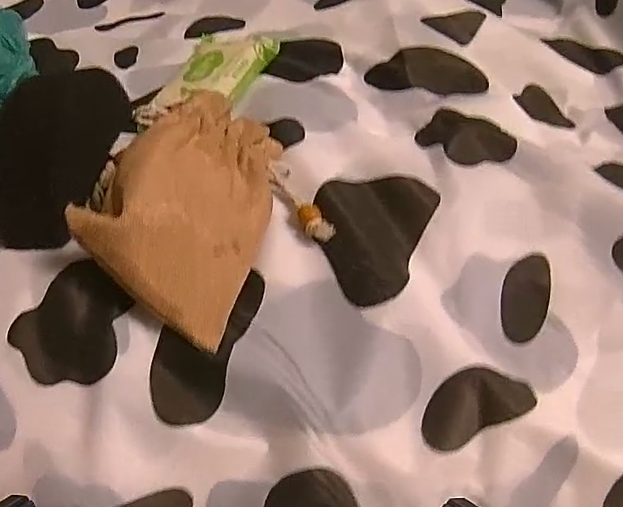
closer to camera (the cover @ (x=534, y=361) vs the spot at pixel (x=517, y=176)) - The cover @ (x=534, y=361).
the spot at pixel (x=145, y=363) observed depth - 269 millimetres.
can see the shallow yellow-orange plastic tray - No.
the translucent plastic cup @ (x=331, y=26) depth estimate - Translucent plastic cup not found.
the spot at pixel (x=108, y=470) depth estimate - 248 millimetres.
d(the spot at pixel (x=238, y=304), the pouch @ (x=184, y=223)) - 47 millimetres.
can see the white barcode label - No.
